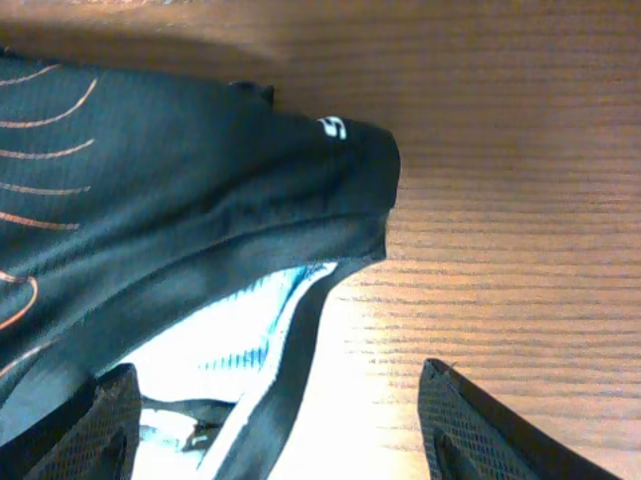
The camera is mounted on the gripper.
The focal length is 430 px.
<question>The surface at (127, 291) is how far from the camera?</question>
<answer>Approximately 0.126 m.</answer>
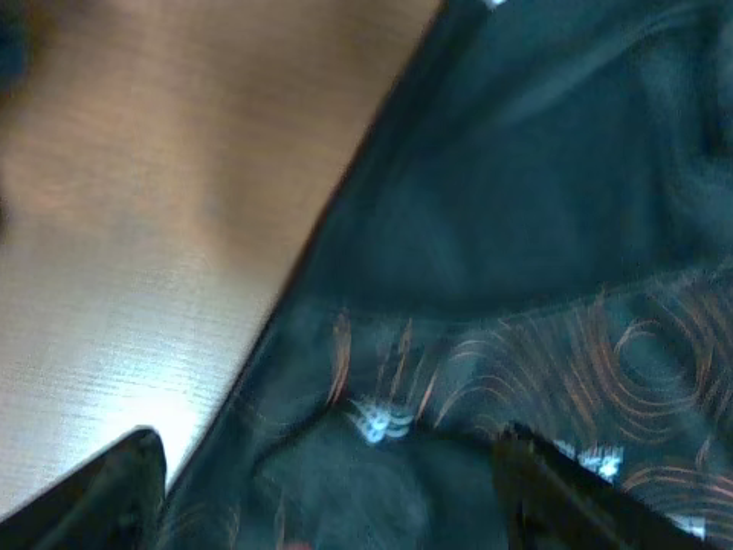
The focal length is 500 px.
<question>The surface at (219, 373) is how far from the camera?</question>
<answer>Approximately 0.204 m.</answer>
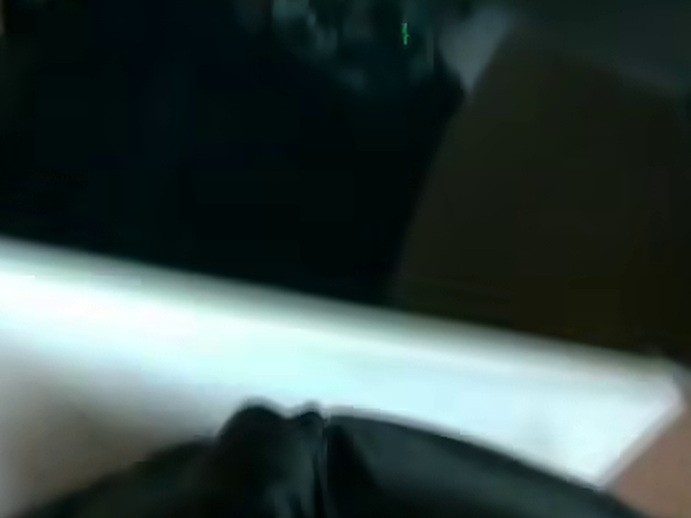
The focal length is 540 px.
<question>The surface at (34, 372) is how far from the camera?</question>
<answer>Approximately 0.435 m.</answer>
